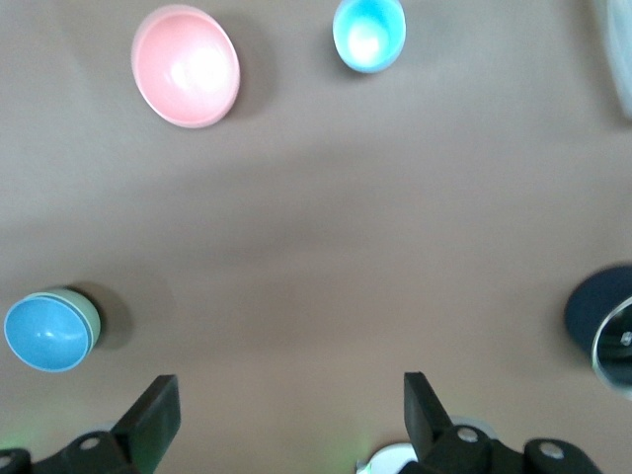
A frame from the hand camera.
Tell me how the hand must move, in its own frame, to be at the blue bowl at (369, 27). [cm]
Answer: right: 7.7, up: 28.4, forward: 34.0
